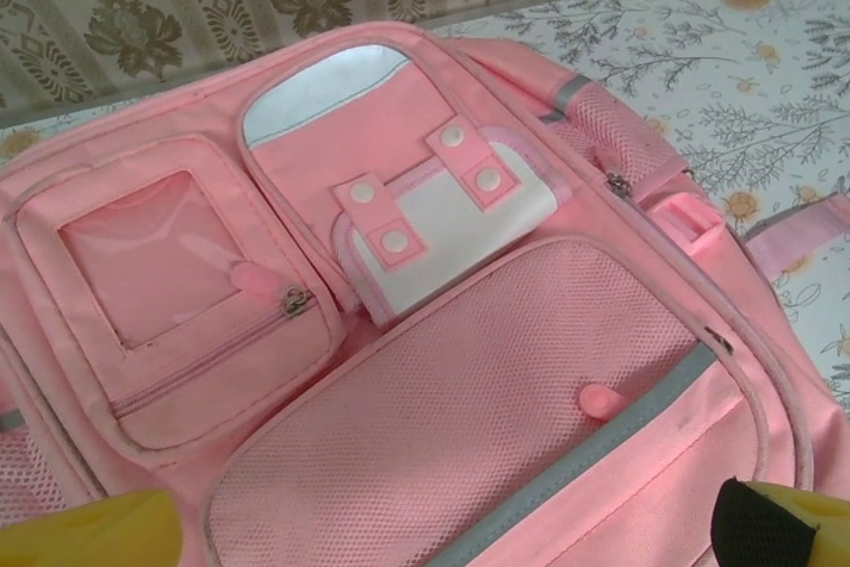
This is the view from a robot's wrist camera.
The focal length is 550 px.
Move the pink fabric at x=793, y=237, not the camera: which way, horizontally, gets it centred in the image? Left.
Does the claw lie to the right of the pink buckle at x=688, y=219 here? No.
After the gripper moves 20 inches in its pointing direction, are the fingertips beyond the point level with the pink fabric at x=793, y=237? Yes.
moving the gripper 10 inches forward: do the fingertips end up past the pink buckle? Yes.
